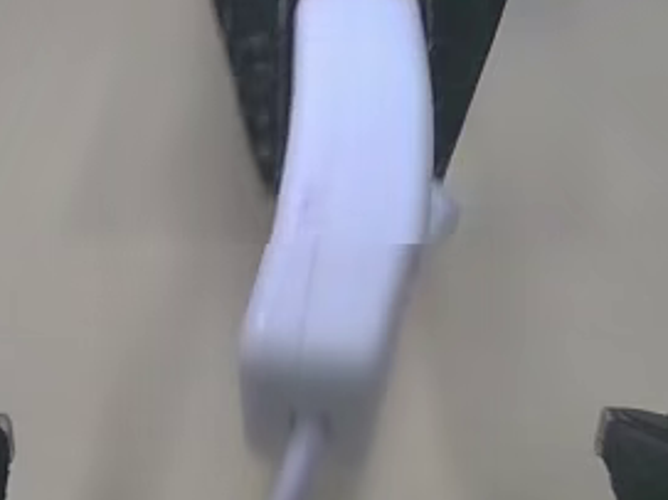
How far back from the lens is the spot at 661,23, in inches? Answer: 9.1 in
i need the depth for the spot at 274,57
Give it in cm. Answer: 11.3 cm
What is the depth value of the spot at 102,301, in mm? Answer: 203 mm
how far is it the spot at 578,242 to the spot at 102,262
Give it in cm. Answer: 9.8 cm
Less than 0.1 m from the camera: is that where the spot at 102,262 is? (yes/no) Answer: no
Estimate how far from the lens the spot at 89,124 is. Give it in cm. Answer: 24.0 cm
